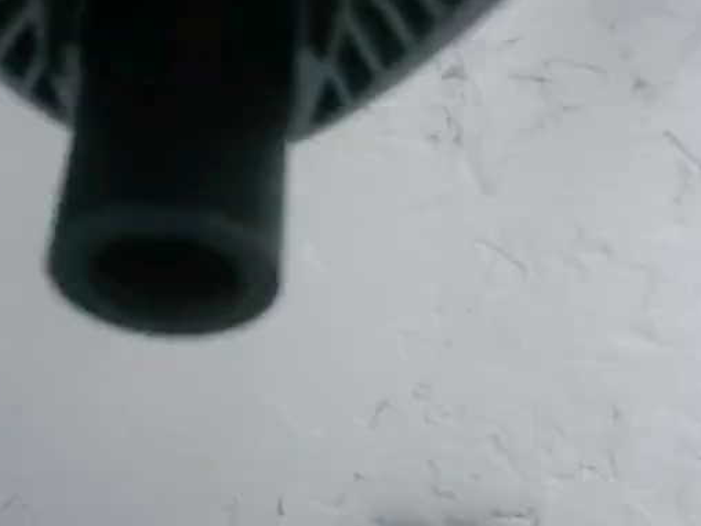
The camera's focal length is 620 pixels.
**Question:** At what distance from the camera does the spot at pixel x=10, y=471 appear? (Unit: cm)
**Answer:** Roughly 26.3 centimetres

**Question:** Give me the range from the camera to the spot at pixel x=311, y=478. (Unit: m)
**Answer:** Roughly 0.257 metres

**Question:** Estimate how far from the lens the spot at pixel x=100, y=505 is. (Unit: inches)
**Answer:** Roughly 10.3 inches

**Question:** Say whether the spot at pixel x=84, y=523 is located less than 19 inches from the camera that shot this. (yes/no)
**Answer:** Yes

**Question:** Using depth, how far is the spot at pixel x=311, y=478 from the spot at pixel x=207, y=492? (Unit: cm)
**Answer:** Roughly 4.3 centimetres

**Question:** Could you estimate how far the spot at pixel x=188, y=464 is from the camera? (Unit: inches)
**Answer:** Roughly 10.2 inches

